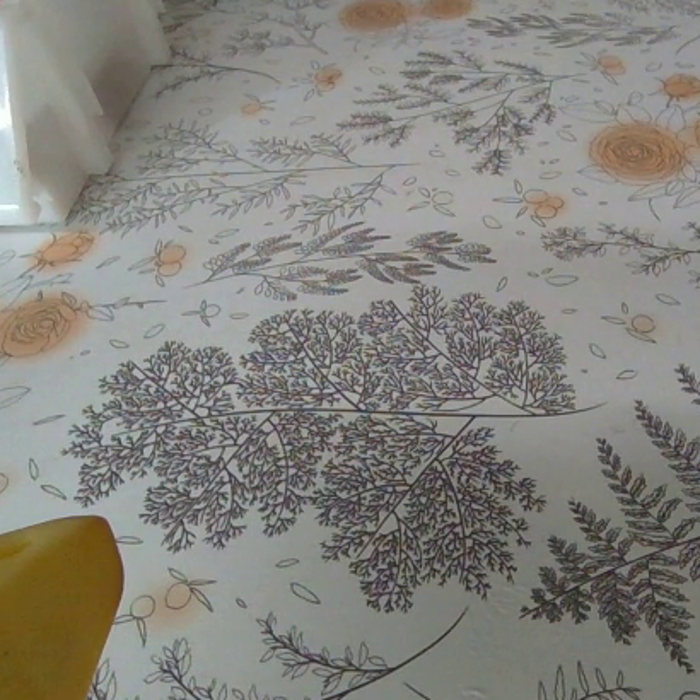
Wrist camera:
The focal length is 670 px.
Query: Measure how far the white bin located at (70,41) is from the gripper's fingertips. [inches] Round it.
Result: roughly 10 in
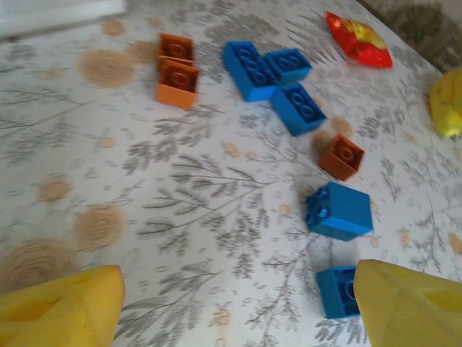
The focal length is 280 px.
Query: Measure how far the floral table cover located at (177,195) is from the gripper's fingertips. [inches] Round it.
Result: roughly 5 in
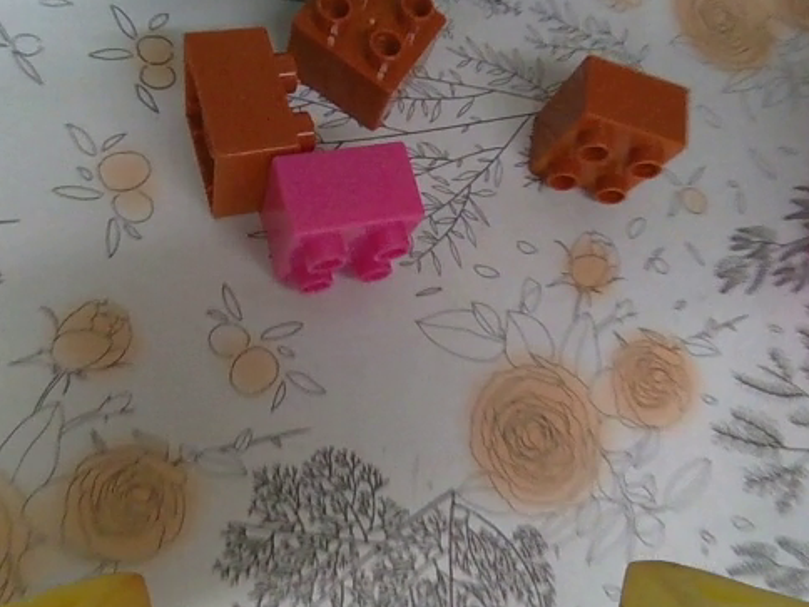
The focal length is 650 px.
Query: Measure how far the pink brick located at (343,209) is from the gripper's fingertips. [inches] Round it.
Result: roughly 3 in
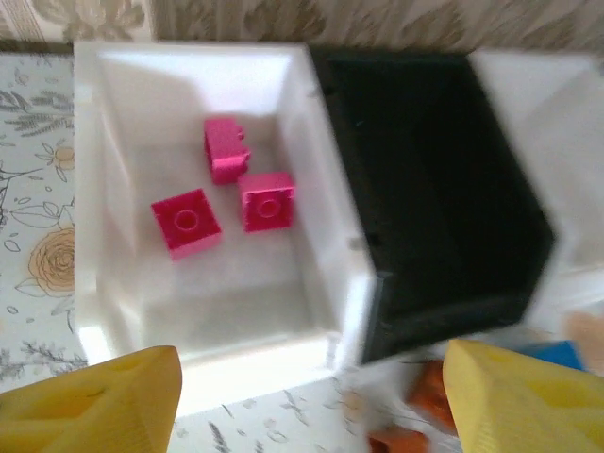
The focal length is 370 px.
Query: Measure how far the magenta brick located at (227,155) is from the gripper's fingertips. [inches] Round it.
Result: roughly 6 in
